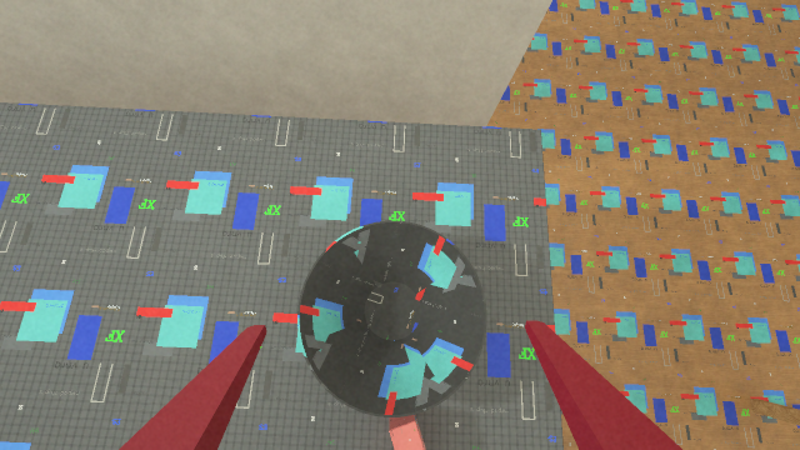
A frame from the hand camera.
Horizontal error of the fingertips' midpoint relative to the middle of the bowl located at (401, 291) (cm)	0.2
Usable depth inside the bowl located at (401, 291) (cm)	8.7
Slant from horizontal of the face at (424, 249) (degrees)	53
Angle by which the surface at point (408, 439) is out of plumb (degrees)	90
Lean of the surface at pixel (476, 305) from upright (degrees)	36
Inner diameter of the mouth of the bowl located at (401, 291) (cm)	21.2
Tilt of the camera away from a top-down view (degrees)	14
